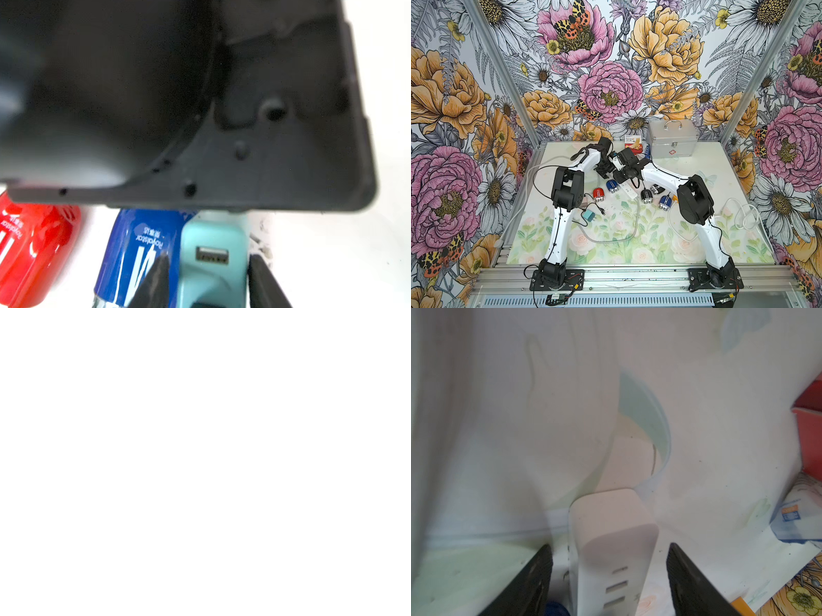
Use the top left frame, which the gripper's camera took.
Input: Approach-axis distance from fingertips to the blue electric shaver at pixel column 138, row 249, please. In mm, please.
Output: 25
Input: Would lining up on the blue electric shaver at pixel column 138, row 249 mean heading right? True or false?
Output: false
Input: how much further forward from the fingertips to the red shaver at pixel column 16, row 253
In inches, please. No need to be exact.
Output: 1
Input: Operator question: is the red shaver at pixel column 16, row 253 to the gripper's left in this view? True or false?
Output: true
